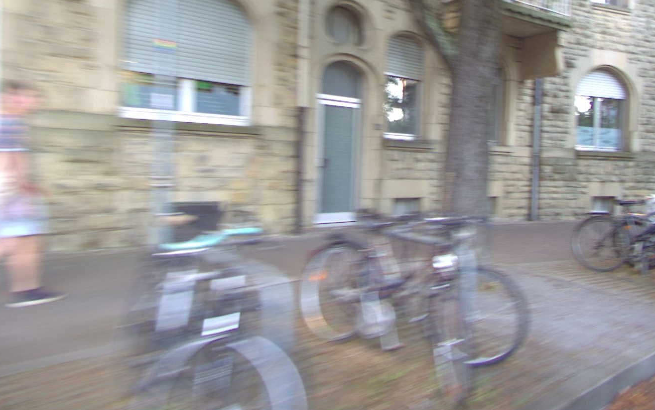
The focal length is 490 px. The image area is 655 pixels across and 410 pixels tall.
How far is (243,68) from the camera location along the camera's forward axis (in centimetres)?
761

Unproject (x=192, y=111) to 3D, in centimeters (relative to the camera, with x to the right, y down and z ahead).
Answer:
(-200, -134, 724)

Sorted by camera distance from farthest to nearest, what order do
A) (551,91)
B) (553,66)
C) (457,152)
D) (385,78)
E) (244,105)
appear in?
(551,91), (553,66), (385,78), (244,105), (457,152)

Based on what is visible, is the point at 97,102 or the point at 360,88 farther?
the point at 360,88

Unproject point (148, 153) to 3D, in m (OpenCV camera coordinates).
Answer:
(-2.41, -0.67, 6.59)

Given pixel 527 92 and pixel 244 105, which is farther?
pixel 527 92

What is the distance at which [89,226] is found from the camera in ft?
20.5

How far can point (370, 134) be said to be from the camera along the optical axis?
9155 millimetres

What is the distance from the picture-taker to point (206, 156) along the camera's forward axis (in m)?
7.08

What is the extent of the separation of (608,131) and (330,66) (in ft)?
26.3

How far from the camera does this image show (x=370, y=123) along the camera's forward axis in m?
9.11

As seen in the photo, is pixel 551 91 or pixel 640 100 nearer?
pixel 551 91

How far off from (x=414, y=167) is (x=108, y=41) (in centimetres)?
584

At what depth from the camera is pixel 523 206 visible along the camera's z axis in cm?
1139

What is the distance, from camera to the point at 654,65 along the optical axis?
1240 cm

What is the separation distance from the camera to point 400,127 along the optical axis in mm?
10391

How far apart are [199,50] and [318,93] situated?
6.92 ft

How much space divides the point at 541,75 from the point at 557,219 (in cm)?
320

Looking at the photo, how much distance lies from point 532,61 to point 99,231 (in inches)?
373

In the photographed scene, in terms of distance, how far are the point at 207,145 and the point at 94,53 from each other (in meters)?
1.85

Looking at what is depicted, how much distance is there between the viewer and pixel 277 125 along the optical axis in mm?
7812

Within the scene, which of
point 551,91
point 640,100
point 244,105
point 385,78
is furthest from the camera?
point 640,100

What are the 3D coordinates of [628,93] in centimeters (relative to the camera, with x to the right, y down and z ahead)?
(769, -274, 1240)
